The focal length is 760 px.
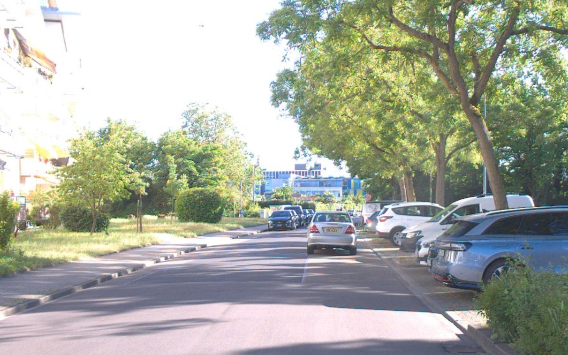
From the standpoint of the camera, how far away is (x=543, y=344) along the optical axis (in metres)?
7.65

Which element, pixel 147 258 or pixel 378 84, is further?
pixel 378 84

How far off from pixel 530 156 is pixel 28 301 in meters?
63.0

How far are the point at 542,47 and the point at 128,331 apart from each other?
20847mm

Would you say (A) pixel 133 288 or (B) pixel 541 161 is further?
(B) pixel 541 161

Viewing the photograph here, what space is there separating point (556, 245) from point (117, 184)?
25.5m

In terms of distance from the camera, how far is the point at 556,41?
2308cm

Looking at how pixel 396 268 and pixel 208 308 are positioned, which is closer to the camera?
pixel 208 308

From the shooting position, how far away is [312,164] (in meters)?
56.3

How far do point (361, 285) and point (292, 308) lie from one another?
437cm

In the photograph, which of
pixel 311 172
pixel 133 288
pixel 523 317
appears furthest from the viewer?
pixel 311 172

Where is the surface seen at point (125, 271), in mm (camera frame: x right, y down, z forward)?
(-4189, 2381, 20213)

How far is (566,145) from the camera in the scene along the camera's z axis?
6886 cm

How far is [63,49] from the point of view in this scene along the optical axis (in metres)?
72.7

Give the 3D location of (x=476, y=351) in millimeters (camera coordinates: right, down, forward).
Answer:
(2304, 1996, 8929)

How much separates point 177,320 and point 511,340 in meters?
4.77

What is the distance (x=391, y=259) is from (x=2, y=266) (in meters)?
12.1

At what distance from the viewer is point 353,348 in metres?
8.95

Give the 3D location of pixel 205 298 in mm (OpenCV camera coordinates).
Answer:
(-1457, 2131, 13992)

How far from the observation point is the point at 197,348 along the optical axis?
8646 mm

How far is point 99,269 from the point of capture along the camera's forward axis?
20593 millimetres

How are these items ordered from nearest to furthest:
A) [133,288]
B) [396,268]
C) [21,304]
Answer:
1. [21,304]
2. [133,288]
3. [396,268]

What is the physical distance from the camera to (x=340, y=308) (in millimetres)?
12292
